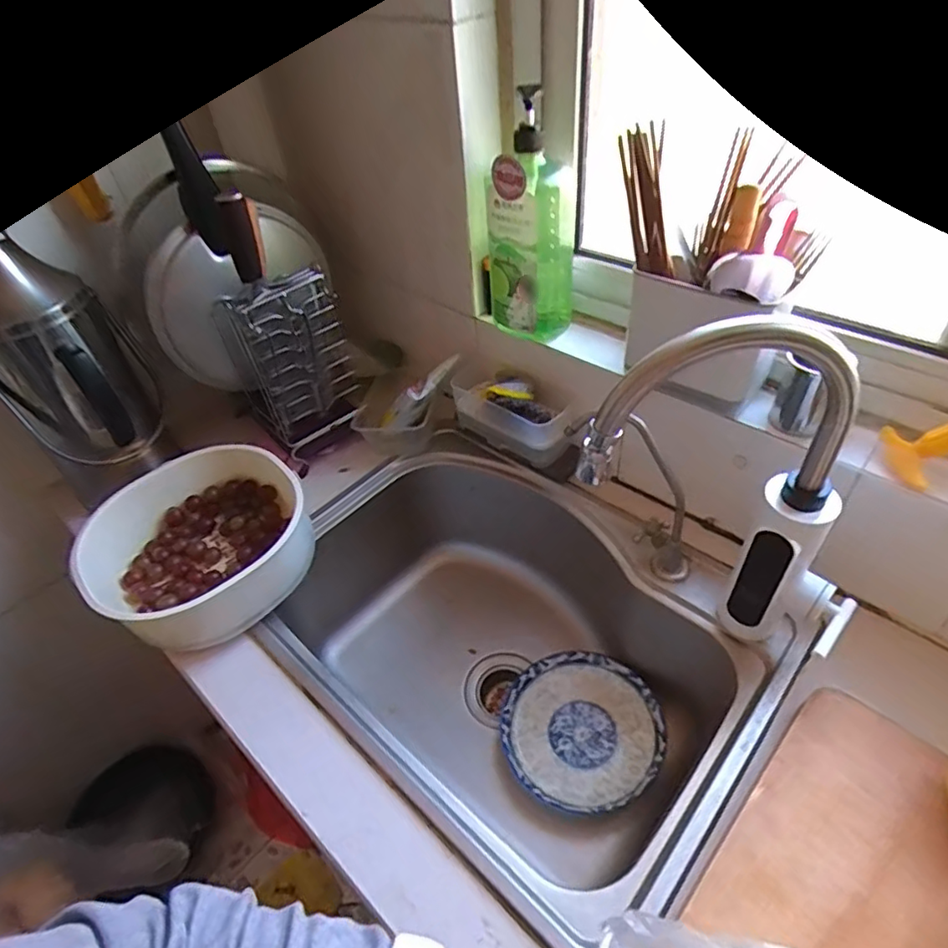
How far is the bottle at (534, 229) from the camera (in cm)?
70.1
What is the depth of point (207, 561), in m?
0.66
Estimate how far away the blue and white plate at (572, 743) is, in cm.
74.0
